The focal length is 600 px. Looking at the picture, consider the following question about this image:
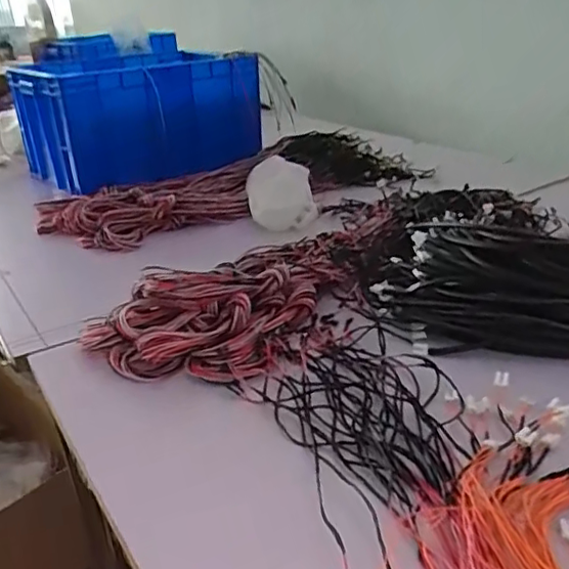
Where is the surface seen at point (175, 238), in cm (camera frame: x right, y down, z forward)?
(-20.8, -8.7, 113.9)

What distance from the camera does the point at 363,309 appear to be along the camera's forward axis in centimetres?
82.1

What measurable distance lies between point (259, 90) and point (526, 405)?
118.7 cm

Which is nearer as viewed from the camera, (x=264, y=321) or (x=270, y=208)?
(x=264, y=321)

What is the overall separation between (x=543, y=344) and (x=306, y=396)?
0.306 metres

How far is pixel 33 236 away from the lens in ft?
4.103

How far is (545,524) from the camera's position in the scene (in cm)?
49.3

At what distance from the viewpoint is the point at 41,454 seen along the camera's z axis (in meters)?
1.231

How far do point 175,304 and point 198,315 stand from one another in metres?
0.033

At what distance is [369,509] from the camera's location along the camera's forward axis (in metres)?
0.505

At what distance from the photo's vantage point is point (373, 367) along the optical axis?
2.305 ft

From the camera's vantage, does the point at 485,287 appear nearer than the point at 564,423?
No

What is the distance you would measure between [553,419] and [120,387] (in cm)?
49.5

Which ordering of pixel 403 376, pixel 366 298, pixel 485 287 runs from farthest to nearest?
pixel 366 298
pixel 485 287
pixel 403 376

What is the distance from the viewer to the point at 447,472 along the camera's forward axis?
21.89 inches

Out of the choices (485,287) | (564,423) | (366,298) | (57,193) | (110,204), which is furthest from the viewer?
(57,193)

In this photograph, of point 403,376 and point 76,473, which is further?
point 403,376

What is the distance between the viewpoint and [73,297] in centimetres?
125.8

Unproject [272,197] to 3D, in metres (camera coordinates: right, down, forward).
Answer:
(-0.022, -0.164, 1.121)

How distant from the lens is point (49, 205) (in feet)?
4.133

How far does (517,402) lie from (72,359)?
0.539m

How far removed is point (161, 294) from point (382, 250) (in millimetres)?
352

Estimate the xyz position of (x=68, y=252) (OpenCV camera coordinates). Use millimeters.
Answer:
(-428, -64, 1180)
